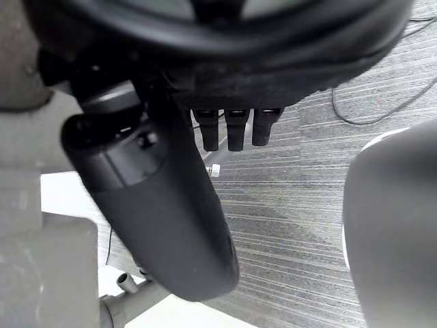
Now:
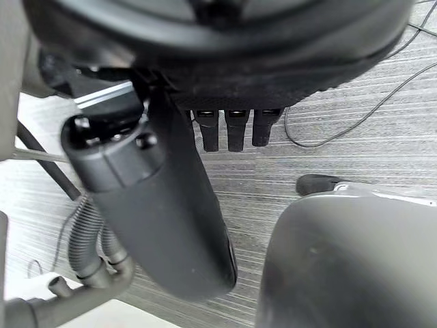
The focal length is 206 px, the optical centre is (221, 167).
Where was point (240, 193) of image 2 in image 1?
[285, 181]
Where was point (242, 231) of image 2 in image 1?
[289, 221]
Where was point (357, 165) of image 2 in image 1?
hidden
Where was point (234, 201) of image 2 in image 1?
[278, 190]
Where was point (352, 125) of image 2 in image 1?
[416, 94]
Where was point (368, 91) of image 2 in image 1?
[433, 53]
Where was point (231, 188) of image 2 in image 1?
[274, 176]
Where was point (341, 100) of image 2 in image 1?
[399, 66]
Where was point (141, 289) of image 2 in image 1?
hidden
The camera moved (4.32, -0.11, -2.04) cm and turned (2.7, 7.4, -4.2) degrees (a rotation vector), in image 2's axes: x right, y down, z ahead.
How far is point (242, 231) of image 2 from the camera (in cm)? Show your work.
Same point in image 1: (289, 221)
Lens distortion: small
With the camera's turn undone = (289, 221) rotated by (-2.7, -7.4, 4.2) degrees = (257, 233)
Disparity in x = 257 − 242 = 15 px
Pixels from centre = 257 − 221 = 36 px
Depth = (focal length × move right − pixels from centre × move ahead) / disparity = (206 × 4.32 − 36 × (-2.04)) / 15 = (889.92 − (-73.44)) / 15 = 963.36 / 15 = 64.2 cm
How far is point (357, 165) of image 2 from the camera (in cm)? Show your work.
Same point in image 1: hidden, so can't triangulate
Depth by eye ≈ 52.2 cm
